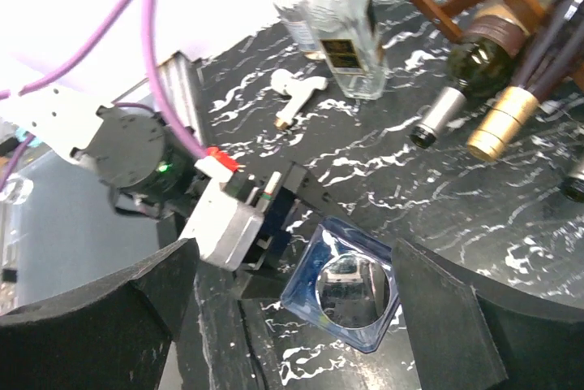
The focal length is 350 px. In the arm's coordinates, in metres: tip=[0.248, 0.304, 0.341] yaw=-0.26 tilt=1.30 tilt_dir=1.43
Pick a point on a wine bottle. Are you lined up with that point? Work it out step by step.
Wine bottle: at (481, 60)
Spot straight below the gripper: (397, 311)
Error right in the picture ≈ 0.133 m
Error up in the picture ≈ 0.244 m
Picture right, in the arm's axes = (cos(yaw), sin(yaw)) = (cos(-0.26), sin(-0.26)) = (0.966, -0.257)
Picture up, in the arm's axes = (-sin(yaw), cos(yaw)) = (0.257, 0.966)
Move = error right · picture right + error up · picture up = 0.133 · (0.966, -0.257) + 0.244 · (0.257, 0.966) = (0.191, 0.202) m
Target = tip + move = (0.248, 0.304) + (0.191, 0.202) = (0.439, 0.506) m
Distance to move = √(0.191² + 0.202²) = 0.278 m
Lined up (within 0.02 m)? 0.278 ≥ 0.02, so no
